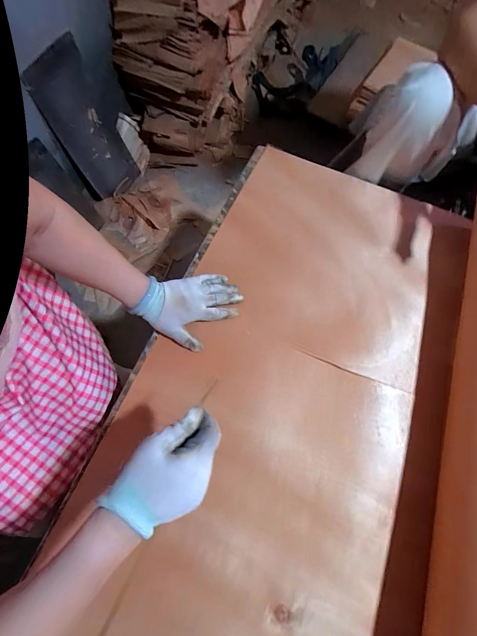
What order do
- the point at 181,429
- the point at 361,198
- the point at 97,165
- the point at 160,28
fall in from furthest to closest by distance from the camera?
the point at 97,165, the point at 160,28, the point at 361,198, the point at 181,429

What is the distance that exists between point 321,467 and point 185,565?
25.0 centimetres

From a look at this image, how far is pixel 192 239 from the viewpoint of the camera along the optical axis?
4.121 ft

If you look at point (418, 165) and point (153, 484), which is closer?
point (153, 484)

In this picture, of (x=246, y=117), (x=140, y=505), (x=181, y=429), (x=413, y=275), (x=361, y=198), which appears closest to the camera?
(x=140, y=505)

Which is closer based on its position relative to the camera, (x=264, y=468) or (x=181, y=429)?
(x=181, y=429)

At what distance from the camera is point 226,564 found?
0.468 meters

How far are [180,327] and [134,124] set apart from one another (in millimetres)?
1096

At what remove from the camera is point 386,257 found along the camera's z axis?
62.0 cm

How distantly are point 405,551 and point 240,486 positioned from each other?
0.256m

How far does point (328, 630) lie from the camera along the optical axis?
443mm

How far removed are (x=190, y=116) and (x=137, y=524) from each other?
1.289 meters

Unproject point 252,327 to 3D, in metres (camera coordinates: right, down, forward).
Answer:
(0.026, 0.018, 0.576)

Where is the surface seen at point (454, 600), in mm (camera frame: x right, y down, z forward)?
(274, 357, 396)

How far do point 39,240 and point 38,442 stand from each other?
358 millimetres

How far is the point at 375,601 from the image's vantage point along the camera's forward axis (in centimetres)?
45.1

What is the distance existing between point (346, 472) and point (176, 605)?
312 mm

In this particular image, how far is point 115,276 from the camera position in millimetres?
478

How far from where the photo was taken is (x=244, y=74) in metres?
1.362

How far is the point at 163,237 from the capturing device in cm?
125.2

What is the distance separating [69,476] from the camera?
21.50 inches

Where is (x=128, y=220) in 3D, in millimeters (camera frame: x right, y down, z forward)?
(-435, -386, 1236)
